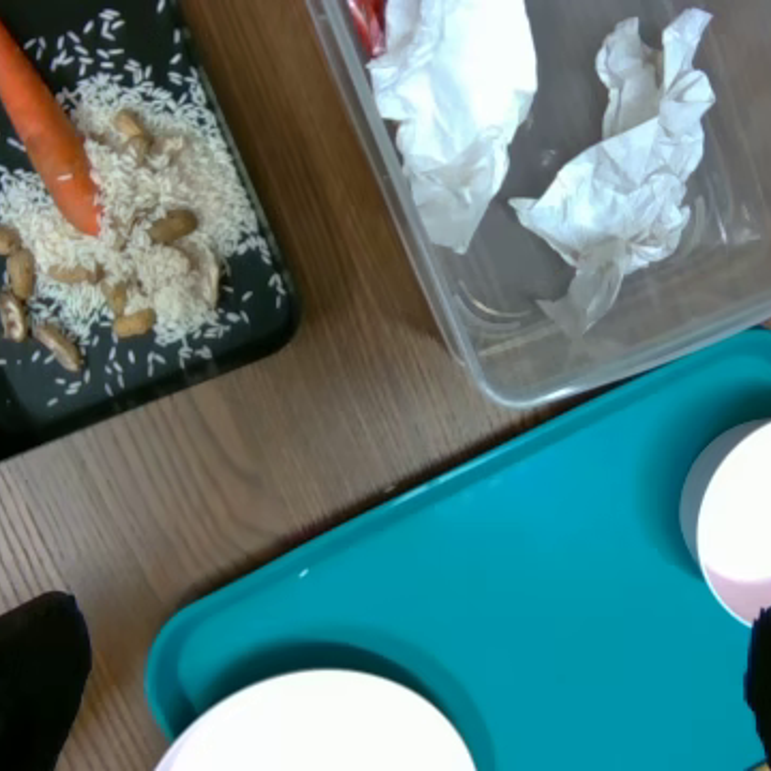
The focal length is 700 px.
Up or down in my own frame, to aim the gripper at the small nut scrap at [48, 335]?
For pointing at the small nut scrap at [48, 335], the required vertical shift in the tool frame is down.
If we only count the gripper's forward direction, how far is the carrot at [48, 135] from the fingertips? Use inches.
The carrot at [48, 135] is 10.5 inches ahead.
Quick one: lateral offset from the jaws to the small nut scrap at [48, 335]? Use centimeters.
Just about 18.9 centimeters to the left.
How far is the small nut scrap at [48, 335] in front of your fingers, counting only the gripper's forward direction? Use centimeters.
The small nut scrap at [48, 335] is 25.5 centimeters ahead.
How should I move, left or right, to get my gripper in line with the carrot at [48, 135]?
For the carrot at [48, 135], it's left.
